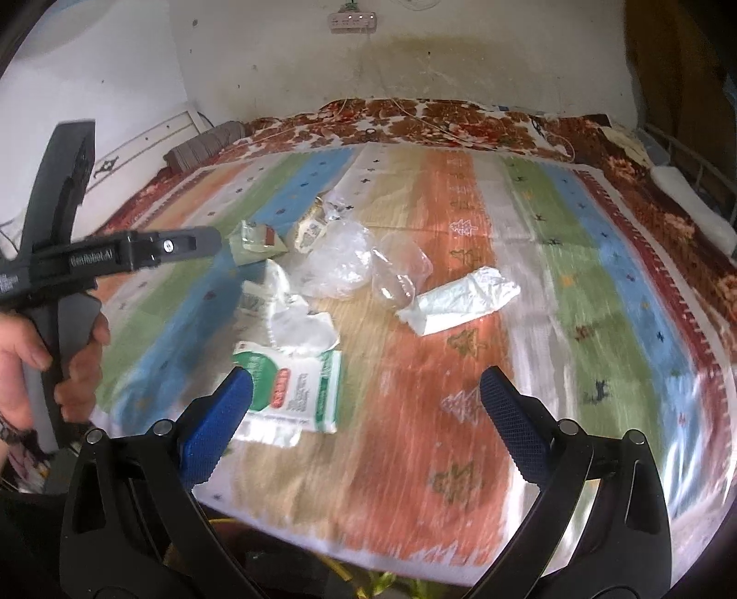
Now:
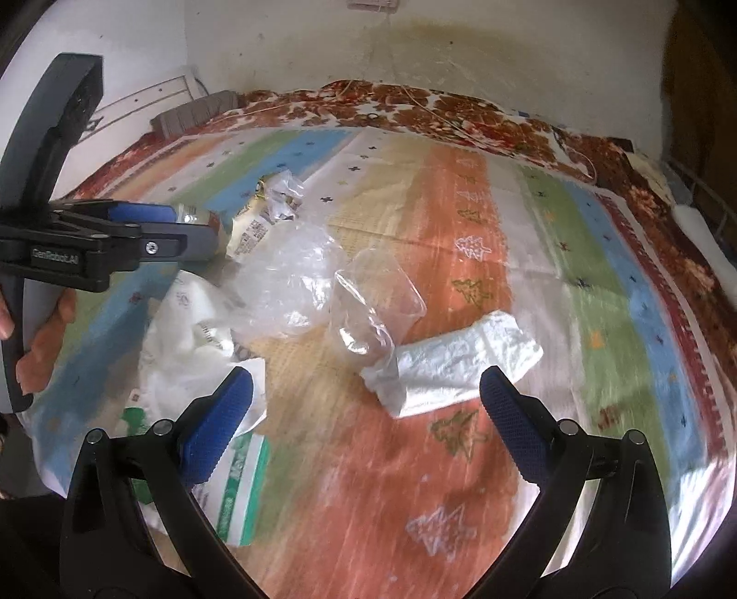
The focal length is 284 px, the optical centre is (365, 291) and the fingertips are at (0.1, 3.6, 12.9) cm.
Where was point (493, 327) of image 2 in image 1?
[481, 275]
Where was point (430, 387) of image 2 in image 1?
[443, 314]
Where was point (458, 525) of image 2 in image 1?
[476, 401]
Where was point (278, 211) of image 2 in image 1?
[331, 214]
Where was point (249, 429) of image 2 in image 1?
[330, 348]
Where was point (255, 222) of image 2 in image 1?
[312, 225]
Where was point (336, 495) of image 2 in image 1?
[391, 387]
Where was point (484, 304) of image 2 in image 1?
[474, 264]
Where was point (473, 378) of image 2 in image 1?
[470, 308]
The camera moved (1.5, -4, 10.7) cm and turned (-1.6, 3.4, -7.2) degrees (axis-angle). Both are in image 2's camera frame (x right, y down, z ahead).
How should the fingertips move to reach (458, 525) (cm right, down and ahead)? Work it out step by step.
Match in image 1: (476, 401)
Lens distortion: too large to triangulate
Depth by eye ≈ 11.8 cm
Right of the camera ≈ 5.5 cm
Down from the camera ≈ 13.8 cm
Offset = (right, down, depth) − fingertips = (5.5, 13.8, 11.8) − (0.1, 3.6, 12.9) = (5.4, 10.2, -1.1) cm
Would closing now pinch that exact spot? no
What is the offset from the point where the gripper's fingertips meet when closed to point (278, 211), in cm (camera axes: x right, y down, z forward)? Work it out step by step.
Match in image 1: (331, 214)
Lens distortion: too large to triangulate
Depth by eye ≈ 17.0 cm
Right of the camera ≈ -5.5 cm
Down from the camera ≈ -5.1 cm
Offset = (right, down, depth) − fingertips = (-5.5, -5.1, 17.0) − (0.1, 3.6, 12.9) = (-5.6, -8.7, 4.1) cm
Would closing now pinch that exact spot? no
